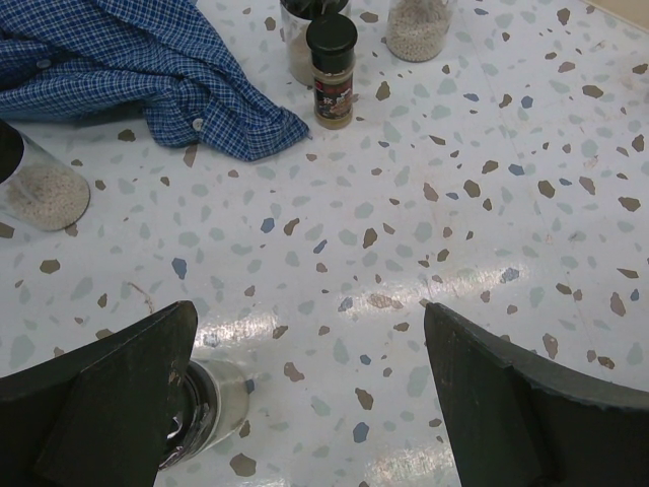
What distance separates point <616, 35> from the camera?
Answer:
429 millimetres.
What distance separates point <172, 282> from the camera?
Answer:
357 millimetres.
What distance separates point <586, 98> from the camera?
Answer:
406 millimetres.
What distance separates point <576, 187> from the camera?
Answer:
376 millimetres.
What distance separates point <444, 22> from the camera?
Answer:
391 millimetres.
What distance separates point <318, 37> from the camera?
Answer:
307 millimetres.
